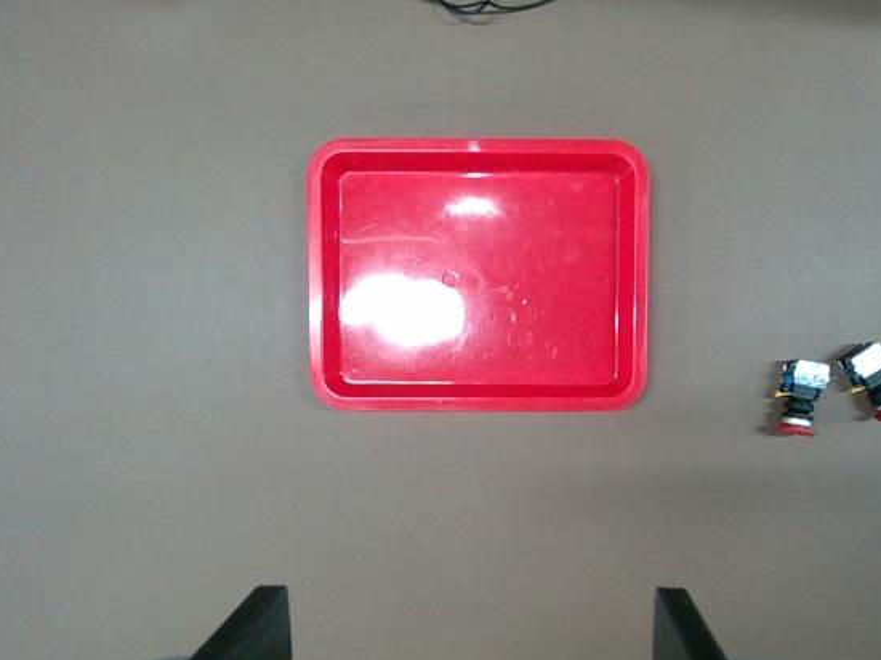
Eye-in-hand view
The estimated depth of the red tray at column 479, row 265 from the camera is 0.634 meters.
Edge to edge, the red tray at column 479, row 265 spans 0.331 meters.
